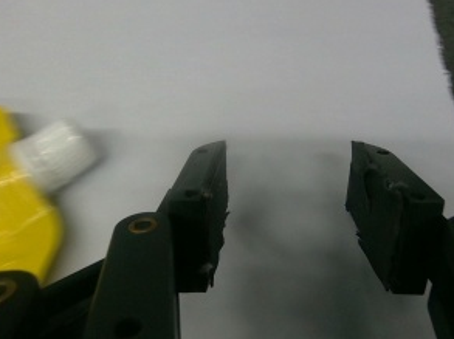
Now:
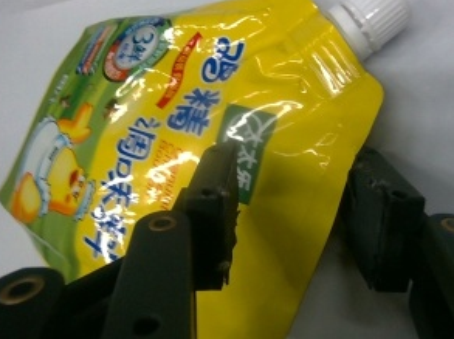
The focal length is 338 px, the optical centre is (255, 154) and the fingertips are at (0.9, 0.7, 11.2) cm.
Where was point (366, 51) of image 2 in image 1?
[55, 185]
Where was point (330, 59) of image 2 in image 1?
[15, 196]
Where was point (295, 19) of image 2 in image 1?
out of view
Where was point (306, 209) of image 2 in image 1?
out of view
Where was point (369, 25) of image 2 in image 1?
[54, 164]
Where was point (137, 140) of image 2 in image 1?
out of view
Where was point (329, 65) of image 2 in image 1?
[13, 201]
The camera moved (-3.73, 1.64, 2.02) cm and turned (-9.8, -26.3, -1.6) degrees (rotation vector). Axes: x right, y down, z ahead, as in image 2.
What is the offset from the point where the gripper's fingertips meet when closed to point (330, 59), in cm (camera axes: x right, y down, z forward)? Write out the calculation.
In image 1: (15, 196)
Lens distortion: small
Corrected for the turn = (15, 196) rotated by (9.8, 26.3, 1.6) degrees = (202, 131)
Disparity in x = 202 − 330 = -128 px
Pixels from centre = 202 − 255 = -53 px
Depth = (focal length × move right − pixels from centre × move ahead) ÷ disparity = (338 × (-3.73) − (-53) × 2.02) ÷ (-128) = (-1260.74 − (-107.06)) ÷ (-128) = -1153.68 ÷ (-128) = 9.0 cm
Right of the camera = (x − centre x) × depth ÷ focal length = (330 − 255) × 9.0 ÷ 338 = 2.0 cm
Down from the camera = (y − centre y) × depth ÷ focal length = (59 − 154) × 9.0 ÷ 338 = -2.5 cm
From the fingertips = (right, down, depth) − fingertips = (2.0, -2.5, 9.0) − (0.9, 0.7, 11.2) = (1.1, -3.2, -2.2) cm
Is that point where the fingertips would close? no
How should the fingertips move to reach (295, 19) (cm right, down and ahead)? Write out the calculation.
In image 1: out of view, so can't triangulate
Estimated depth ≈ 10.8 cm
Right of the camera = (x − centre x) × depth ÷ focal length = (295 − 255) × 10.8 ÷ 338 = 1.3 cm
Down from the camera = (y − centre y) × depth ÷ focal length = (19 − 154) × 10.8 ÷ 338 = -4.3 cm
From the fingertips = (right, down, depth) − fingertips = (1.3, -4.3, 10.8) − (0.9, 0.7, 11.2) = (0.4, -5.0, -0.4) cm
Is that point where the fingertips would close? no
